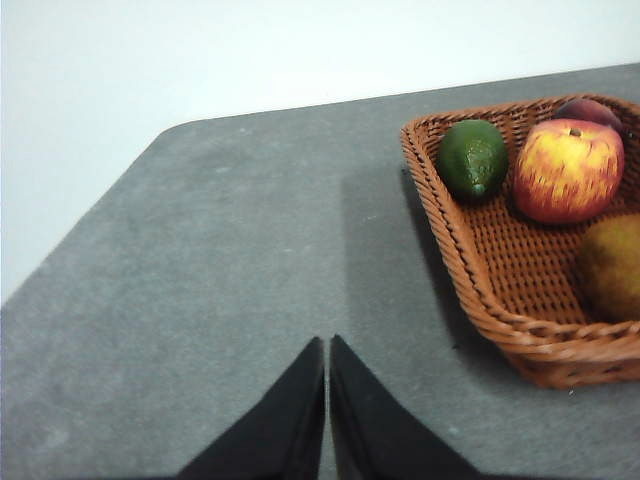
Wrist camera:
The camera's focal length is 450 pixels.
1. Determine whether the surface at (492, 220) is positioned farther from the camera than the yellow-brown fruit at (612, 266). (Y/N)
Y
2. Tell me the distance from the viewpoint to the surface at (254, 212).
0.440 m
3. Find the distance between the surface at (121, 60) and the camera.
0.671 m
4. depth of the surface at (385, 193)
0.438 m
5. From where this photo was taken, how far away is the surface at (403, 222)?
0.389 m
